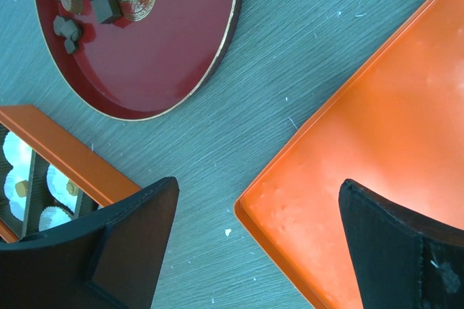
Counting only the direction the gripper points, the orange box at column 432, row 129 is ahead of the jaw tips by 8.3 centimeters.
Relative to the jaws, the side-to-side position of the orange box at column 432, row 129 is 14.2 centimeters to the right.
